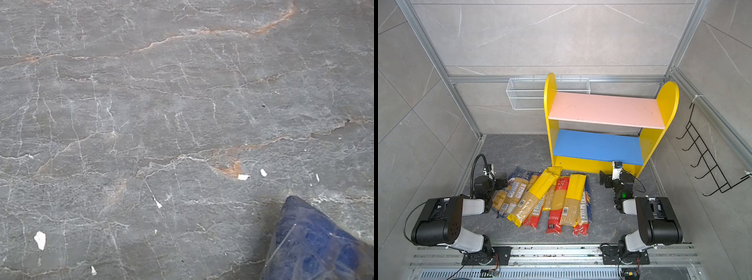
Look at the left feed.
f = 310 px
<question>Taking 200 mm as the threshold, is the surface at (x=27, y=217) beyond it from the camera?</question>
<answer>nope</answer>
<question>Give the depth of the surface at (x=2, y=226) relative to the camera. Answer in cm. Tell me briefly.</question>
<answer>The surface at (x=2, y=226) is at a depth of 15.3 cm.</answer>
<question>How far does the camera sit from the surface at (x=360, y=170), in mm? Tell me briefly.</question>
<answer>Along the camera's viewing axis, the surface at (x=360, y=170) is 235 mm out.</answer>
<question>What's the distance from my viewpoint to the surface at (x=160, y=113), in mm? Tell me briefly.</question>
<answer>From where the picture was taken, the surface at (x=160, y=113) is about 234 mm away.</answer>
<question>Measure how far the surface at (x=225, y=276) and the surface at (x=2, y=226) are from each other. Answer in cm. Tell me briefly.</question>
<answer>The distance separating the surface at (x=225, y=276) and the surface at (x=2, y=226) is roughly 12.5 cm.</answer>
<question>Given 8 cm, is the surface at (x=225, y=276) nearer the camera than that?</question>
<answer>nope</answer>
